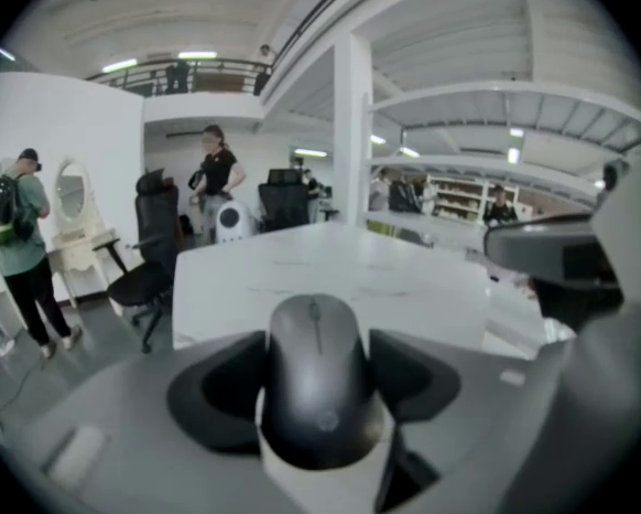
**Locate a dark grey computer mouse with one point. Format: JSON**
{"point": [318, 386]}

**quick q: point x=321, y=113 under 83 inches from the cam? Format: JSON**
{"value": false}

